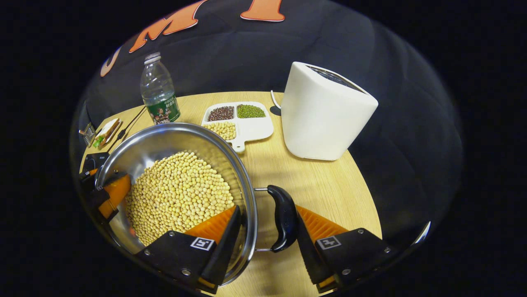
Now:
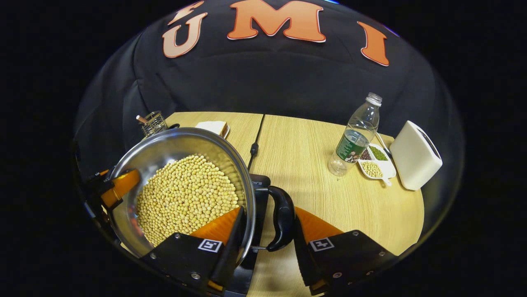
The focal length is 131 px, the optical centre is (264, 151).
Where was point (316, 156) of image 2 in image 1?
hidden
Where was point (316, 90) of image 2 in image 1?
[196, 70]
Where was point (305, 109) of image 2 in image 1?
[193, 89]
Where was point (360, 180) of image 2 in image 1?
hidden
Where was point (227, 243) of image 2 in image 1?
on the gripper
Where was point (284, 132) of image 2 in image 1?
hidden
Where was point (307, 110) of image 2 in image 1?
[196, 89]
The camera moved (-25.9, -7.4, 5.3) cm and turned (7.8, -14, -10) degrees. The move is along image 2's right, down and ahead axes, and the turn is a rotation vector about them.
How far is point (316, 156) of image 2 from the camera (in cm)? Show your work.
Match in image 1: hidden, so can't triangulate
Depth by eye ≈ 27.8 cm
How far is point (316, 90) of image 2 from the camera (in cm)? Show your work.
Match in image 1: (196, 70)
Lens distortion: too large to triangulate
Depth by eye ≈ 35.6 cm
